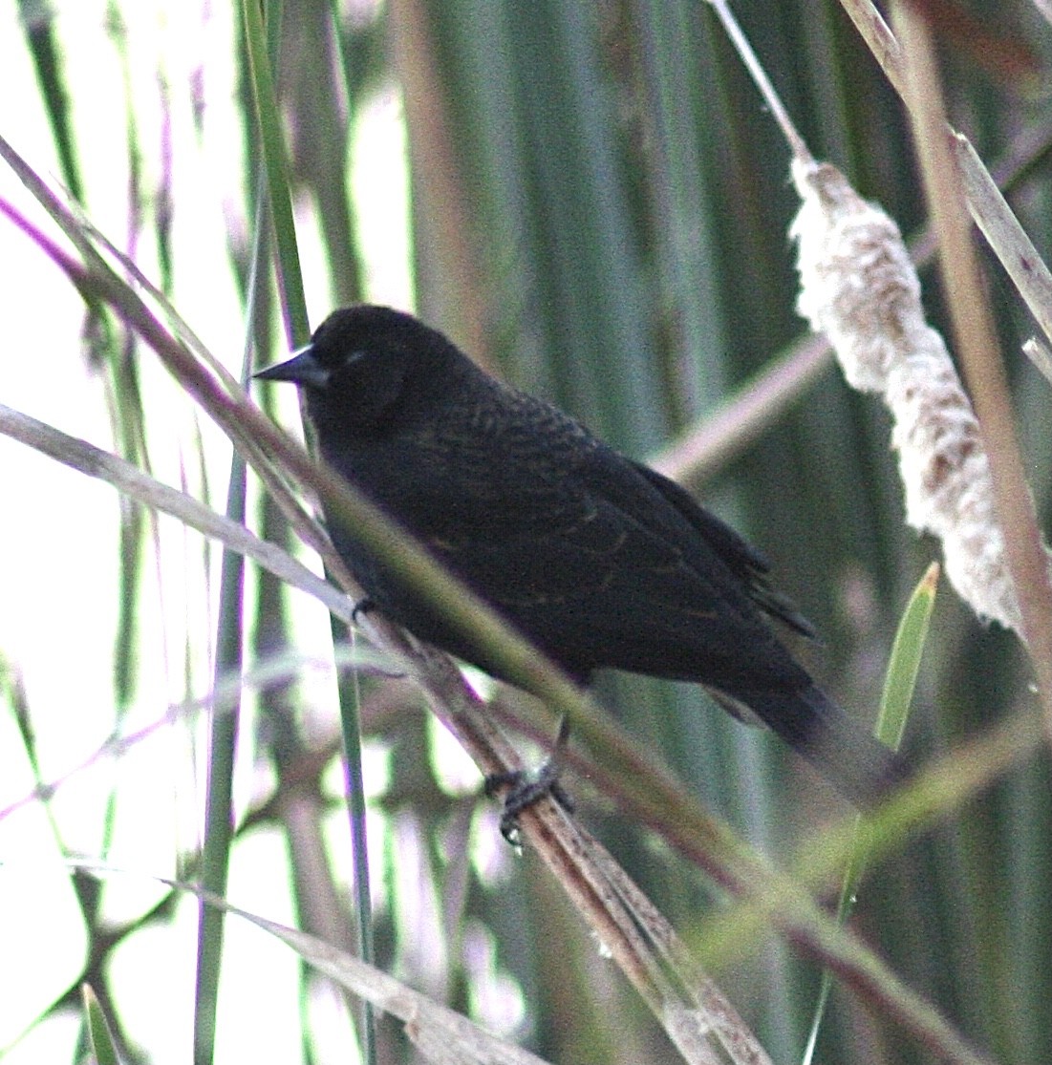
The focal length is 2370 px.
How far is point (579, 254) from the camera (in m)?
0.51
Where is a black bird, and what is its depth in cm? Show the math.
Pixel: (555, 535)
Edge pixels: (300, 353), (902, 775)
Apparent size = sqrt((902 - 300)^2 + (775 - 353)^2) = 735 px
Actual size ≈ 18.5 cm
Depth = focal length * actual size / apparent size = 2370 * 18.5 / 735 = 59.7 cm
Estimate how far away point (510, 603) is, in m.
0.59
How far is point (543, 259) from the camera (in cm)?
51.6
